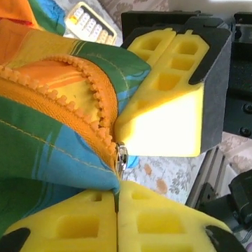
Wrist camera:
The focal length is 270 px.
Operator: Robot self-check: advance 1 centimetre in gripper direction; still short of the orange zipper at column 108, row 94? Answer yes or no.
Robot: Yes.
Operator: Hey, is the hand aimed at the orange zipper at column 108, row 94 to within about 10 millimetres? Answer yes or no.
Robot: No.
